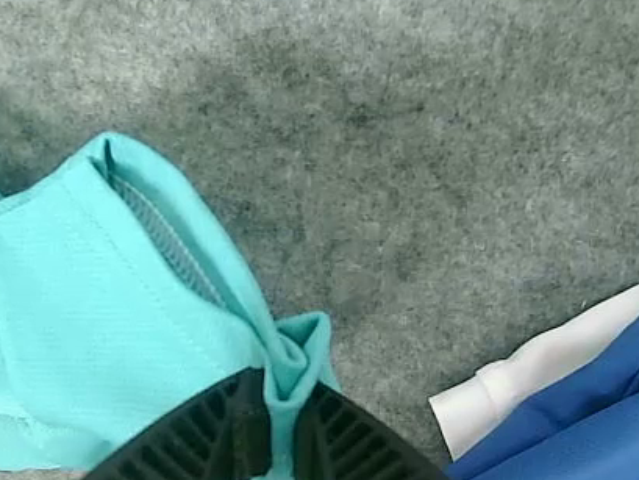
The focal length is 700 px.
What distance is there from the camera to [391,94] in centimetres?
22.3

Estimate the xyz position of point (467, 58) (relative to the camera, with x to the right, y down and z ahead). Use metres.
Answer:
(0.046, -0.056, 0.222)

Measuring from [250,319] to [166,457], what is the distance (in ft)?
0.179

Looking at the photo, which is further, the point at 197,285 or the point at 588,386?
the point at 588,386

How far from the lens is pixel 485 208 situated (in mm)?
232

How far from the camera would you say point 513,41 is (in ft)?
0.728

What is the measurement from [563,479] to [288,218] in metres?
0.118

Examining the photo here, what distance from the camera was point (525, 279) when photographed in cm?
23.8

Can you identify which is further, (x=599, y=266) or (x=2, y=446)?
(x=599, y=266)

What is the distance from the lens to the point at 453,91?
0.735 ft

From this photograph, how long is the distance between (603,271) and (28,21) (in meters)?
0.199

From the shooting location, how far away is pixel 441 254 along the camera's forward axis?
23.5cm

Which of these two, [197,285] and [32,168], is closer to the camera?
[197,285]

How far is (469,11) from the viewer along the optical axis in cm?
21.9

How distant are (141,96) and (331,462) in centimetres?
14.9

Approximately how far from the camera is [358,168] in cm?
22.7

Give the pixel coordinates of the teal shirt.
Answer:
[63, 325]

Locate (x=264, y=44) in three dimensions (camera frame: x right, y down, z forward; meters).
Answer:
(-0.017, -0.059, 0.219)
